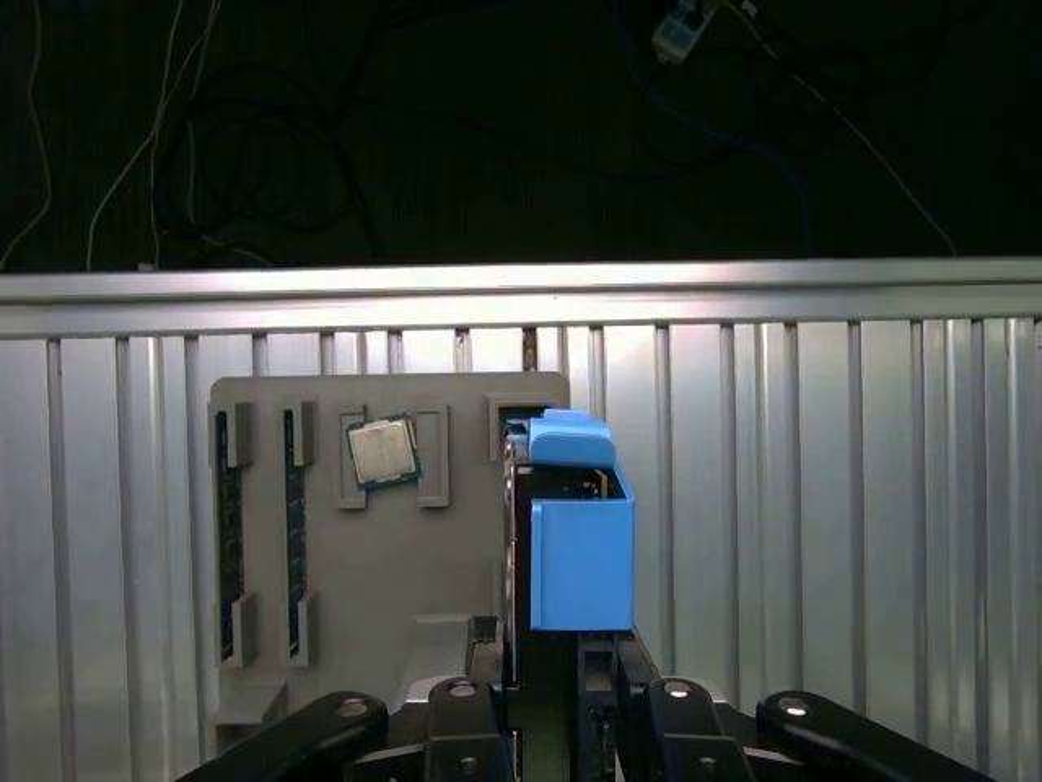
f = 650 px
Prompt: how wide the processor chip is? (in millimetres) Roughly is fine. Don't use digits.
Response: thirty-five millimetres

Prompt: How far away does the processor chip sit from the point where this was shot? (in millimetres) Roughly is fine. Don't use digits.
Response: three hundred sixty-one millimetres

